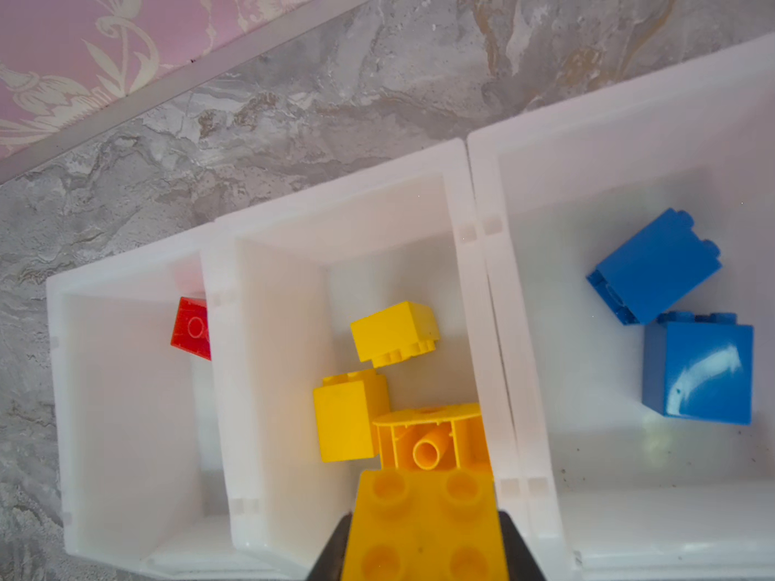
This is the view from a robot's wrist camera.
- Were this image turned on its side clockwise, would the yellow brick near column 353, row 395 be shown above or below the small blue brick near column 654, row 269?
- Above.
- Suppose the image is rotated so its left edge becomes the top edge. Would the yellow brick near column 353, row 395 be below or above the small blue brick near column 654, row 269?
- Above.
- If this picture were rotated 90 degrees counterclockwise, which of the yellow brick near column 353, row 395 or the small blue brick near column 654, row 269 would be further left?
- The small blue brick.
